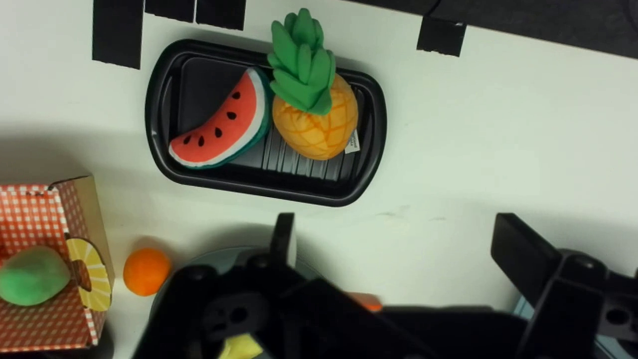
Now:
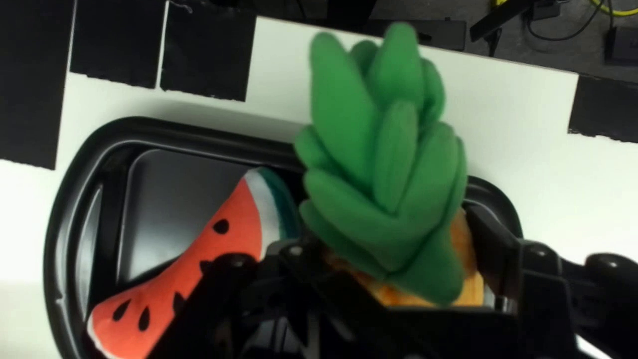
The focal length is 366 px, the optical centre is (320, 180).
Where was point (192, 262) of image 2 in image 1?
[222, 113]
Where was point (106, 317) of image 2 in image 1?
[180, 143]
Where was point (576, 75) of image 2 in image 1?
[421, 16]
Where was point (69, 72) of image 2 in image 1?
[144, 12]
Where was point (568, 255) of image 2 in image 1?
[416, 117]
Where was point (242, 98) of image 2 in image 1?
[241, 29]
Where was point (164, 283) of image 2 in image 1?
[209, 125]
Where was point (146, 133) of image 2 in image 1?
[193, 48]
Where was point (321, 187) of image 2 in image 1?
[278, 67]
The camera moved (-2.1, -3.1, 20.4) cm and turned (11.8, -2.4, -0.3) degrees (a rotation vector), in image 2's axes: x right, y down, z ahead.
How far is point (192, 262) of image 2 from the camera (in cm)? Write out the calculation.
In image 1: (222, 113)
Lens distortion: small
Corrected for the turn = (222, 113) rotated by (-11.8, 2.4, 0.3) degrees = (240, 189)
Disparity in y = 189 - 262 = -73 px
Pixels from centre = 189 - 180 = 9 px
Depth = (focal length * move down - pixels from centre * move ahead) / disparity = (366 * (-3.1) - 9 * 20.4) / (-73) = (-1134.6 - 183.6) / (-73) = -1318.2 / (-73) = 18.1 cm
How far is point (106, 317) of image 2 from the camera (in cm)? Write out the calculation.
In image 1: (180, 143)
Lens distortion: small
Corrected for the turn = (180, 143) rotated by (-11.8, 2.4, 0.3) degrees = (197, 218)
Disparity in y = 218 - 317 = -99 px
Pixels from centre = 218 - 180 = 38 px
Depth = (focal length * move down - pixels from centre * move ahead) / disparity = (366 * (-3.1) - 38 * 20.4) / (-99) = (-1134.6 - 775.2) / (-99) = -1909.8 / (-99) = 19.3 cm
